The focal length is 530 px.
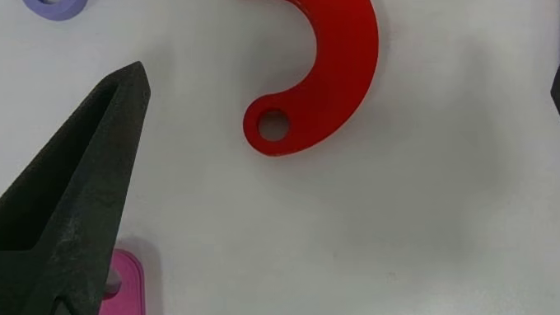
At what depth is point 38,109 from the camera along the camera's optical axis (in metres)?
0.161

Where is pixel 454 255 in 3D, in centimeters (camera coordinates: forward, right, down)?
(16.3, 5.3, 3.0)

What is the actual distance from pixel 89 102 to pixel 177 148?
5.8 centimetres

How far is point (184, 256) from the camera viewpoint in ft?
0.530

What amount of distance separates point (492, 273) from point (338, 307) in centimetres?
4.8

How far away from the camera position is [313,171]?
0.162m

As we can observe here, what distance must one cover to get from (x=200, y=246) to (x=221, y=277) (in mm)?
11

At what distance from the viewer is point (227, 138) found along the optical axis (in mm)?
162

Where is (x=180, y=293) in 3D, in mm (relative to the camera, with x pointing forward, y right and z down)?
(161, -28, 39)

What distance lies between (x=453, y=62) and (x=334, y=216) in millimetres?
61

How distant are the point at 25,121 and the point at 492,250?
146 millimetres

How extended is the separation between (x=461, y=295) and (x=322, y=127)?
0.218 feet

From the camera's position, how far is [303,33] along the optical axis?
0.533ft

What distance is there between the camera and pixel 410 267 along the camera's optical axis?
0.533 ft

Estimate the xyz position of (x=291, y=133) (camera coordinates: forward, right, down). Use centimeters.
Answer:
(15.6, 0.4, -0.7)

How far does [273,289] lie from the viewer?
16.2cm

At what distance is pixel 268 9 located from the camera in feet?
0.533

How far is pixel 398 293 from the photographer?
0.162 m
